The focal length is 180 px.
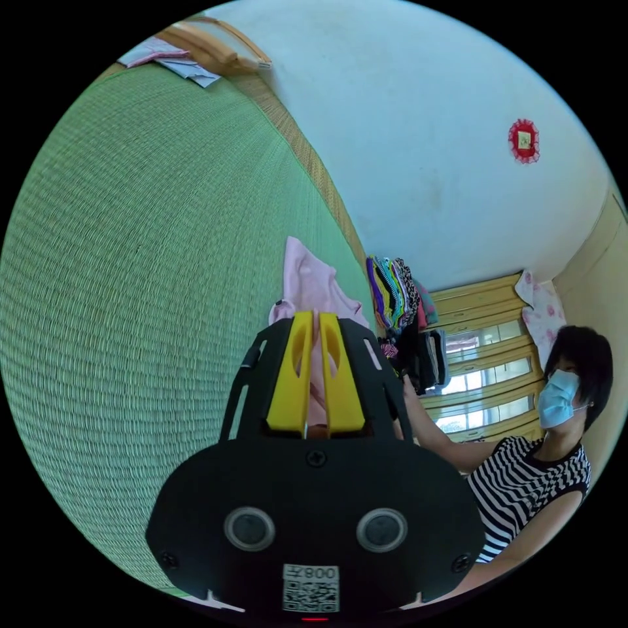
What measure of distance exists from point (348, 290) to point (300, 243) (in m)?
0.340

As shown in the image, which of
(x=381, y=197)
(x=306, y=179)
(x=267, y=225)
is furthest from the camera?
(x=381, y=197)

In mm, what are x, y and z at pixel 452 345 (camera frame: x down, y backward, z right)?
(248, -1584, 1371)

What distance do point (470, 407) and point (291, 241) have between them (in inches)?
84.35

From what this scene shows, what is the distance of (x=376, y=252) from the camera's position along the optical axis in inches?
50.39

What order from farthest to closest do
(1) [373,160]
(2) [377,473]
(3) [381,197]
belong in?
1. (3) [381,197]
2. (1) [373,160]
3. (2) [377,473]

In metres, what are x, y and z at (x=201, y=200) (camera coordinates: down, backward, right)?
(-0.129, -0.149, -0.125)

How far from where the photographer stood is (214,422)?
13.0 cm

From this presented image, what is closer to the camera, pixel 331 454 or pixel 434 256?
pixel 331 454

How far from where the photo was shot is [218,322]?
160 millimetres

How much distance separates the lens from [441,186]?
690 mm

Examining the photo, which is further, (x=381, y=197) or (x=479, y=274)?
(x=479, y=274)

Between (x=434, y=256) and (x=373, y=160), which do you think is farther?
(x=434, y=256)

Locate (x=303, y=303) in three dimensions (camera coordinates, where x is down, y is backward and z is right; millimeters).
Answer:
(-30, -313, -25)

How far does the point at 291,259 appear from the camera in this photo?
27.9 cm

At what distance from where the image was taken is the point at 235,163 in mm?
198

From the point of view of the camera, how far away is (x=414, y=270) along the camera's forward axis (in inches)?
57.95

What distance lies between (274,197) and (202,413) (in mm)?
340

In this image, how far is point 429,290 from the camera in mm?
1773

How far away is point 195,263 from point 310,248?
28.4 cm

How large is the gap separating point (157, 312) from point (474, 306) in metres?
2.224

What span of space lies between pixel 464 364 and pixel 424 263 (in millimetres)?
1089

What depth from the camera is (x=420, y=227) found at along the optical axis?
1.010 meters
